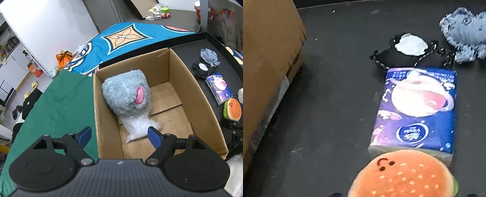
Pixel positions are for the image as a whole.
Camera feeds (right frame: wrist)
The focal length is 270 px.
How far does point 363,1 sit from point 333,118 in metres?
0.190

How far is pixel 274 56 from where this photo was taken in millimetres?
202

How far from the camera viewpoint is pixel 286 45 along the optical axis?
21.6 centimetres

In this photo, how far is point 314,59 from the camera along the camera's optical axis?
27.0 centimetres

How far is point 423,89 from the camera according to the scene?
7.22 inches

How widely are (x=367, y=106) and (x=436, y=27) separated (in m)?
0.121

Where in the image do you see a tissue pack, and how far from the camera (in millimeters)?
(416, 114), 170 millimeters

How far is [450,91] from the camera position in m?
0.180

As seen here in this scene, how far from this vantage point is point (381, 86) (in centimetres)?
22.4

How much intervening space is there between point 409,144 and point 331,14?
23.1 centimetres

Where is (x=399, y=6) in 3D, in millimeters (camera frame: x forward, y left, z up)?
(313, -39, 110)

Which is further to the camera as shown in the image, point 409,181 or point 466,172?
point 466,172

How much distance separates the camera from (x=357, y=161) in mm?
179

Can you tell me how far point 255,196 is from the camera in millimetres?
173

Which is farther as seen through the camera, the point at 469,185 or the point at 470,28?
the point at 470,28

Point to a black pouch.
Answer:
(407, 52)

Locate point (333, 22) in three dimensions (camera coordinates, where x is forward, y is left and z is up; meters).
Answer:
(0.314, 0.038, 0.089)

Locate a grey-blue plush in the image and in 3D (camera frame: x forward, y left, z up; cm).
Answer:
[475,34], at (22.6, -9.6, 6.0)

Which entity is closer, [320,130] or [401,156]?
[401,156]

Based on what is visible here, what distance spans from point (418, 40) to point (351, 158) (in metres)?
0.115
